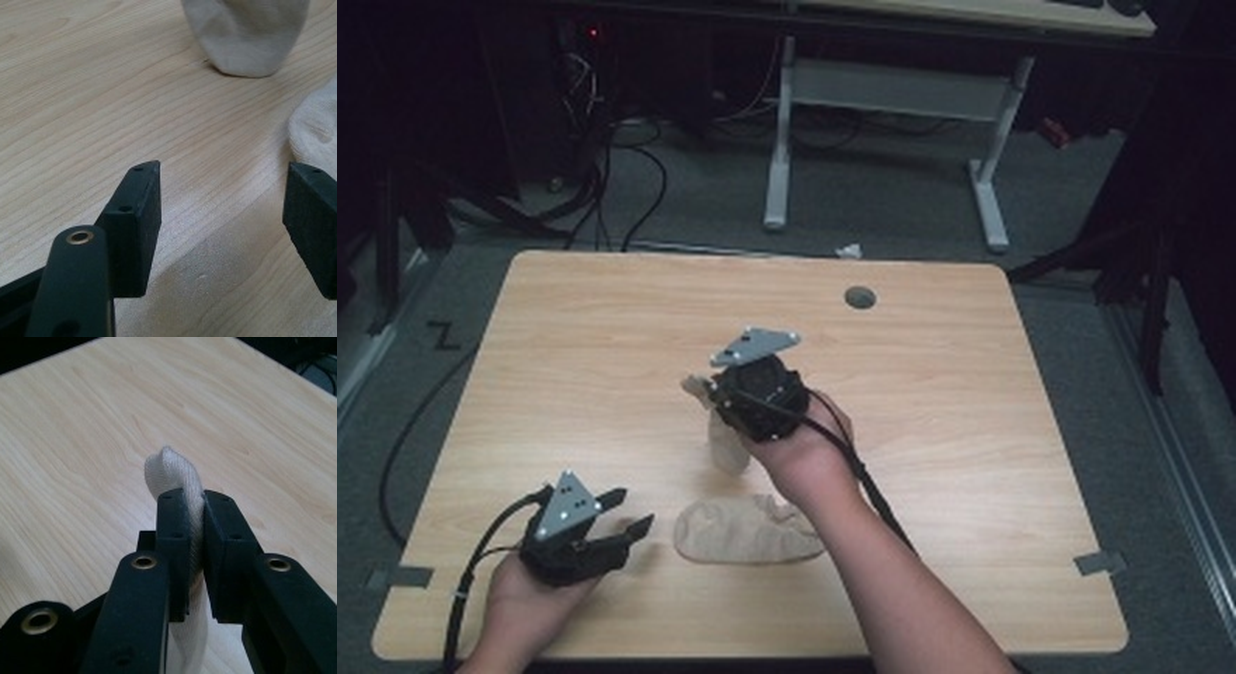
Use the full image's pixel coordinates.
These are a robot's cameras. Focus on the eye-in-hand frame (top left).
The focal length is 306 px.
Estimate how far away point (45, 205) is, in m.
0.137
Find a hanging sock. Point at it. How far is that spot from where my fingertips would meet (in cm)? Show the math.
Where the fingertips would meet: at (220, 189), depth ≈ 11.4 cm
Hanging sock: at (243, 33), depth ≈ 19.1 cm
Forward = object depth − fingertip depth = 19.1 − 11.4 = 7.7 cm
Right of the fingertips ≈ 2.2 cm
Down from the fingertips ≈ -9.3 cm
Total distance = √(forward² + right² + down²) = √(7.7² + 2.2² + (-9.3)²) = 12.3 cm
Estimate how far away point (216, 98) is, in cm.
18.6
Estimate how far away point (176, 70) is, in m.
0.202
